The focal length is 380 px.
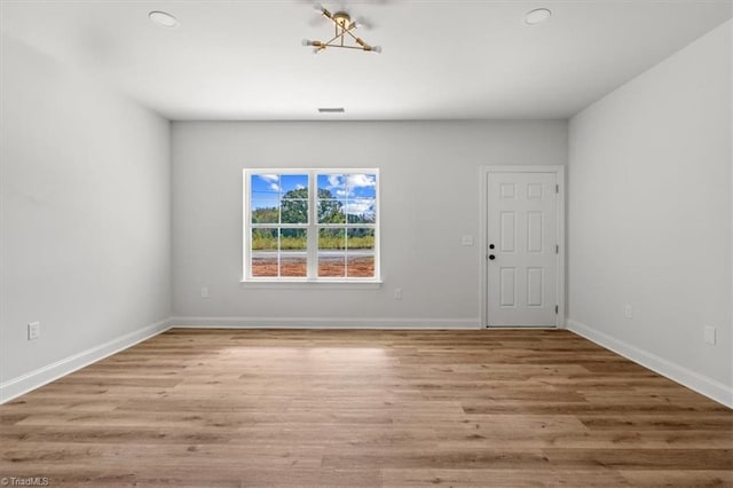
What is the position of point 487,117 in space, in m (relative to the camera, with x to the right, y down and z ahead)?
(1.52, -1.59, 4.79)

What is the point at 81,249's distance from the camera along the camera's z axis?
3520 millimetres

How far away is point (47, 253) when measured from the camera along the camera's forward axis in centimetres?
314

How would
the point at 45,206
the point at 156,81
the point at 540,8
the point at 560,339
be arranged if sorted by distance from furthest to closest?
the point at 560,339 > the point at 156,81 > the point at 45,206 > the point at 540,8

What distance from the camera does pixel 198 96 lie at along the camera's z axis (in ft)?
13.3

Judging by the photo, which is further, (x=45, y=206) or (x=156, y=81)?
(x=156, y=81)

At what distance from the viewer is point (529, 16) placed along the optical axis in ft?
8.46

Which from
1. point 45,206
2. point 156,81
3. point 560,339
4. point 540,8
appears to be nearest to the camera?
point 540,8

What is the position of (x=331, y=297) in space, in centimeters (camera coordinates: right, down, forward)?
(-46, 69, 498)

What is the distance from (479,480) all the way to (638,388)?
191cm

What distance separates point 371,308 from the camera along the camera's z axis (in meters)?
4.97

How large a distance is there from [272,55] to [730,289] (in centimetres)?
384

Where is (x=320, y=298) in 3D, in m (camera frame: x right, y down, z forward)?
(-0.61, 0.71, 4.98)

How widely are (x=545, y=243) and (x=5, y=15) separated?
5.51 m

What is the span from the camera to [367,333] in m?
4.67

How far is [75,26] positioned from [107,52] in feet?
1.20

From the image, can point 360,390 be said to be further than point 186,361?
No

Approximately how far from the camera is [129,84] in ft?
12.4

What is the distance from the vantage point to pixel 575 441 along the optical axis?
218 centimetres

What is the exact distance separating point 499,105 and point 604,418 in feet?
10.9

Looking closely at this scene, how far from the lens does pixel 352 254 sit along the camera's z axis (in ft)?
16.7

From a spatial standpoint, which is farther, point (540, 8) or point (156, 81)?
point (156, 81)

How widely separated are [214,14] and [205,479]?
9.12 feet
